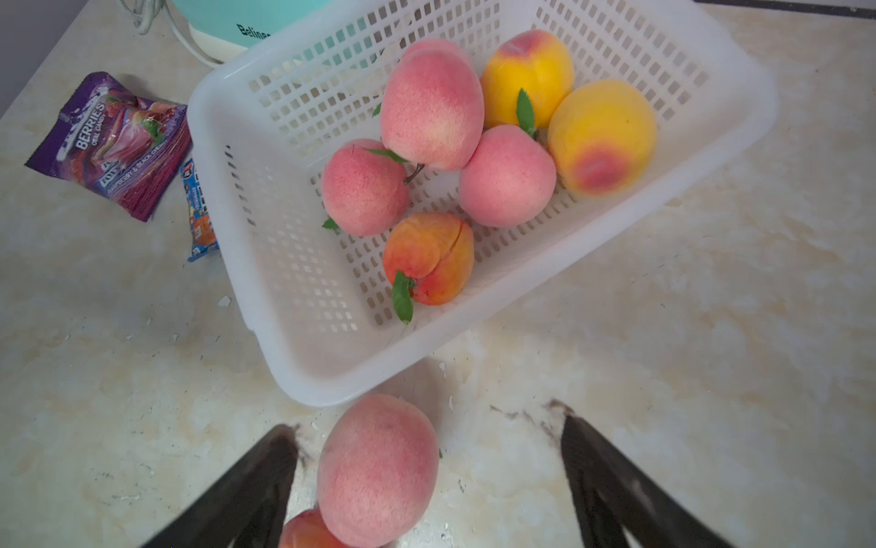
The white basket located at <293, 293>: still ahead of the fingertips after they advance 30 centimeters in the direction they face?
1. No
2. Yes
1
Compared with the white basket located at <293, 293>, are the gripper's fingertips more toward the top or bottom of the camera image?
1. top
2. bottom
2
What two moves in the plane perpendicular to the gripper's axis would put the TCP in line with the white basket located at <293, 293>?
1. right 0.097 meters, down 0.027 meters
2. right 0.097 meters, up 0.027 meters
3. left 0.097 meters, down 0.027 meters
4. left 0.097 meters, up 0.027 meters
3
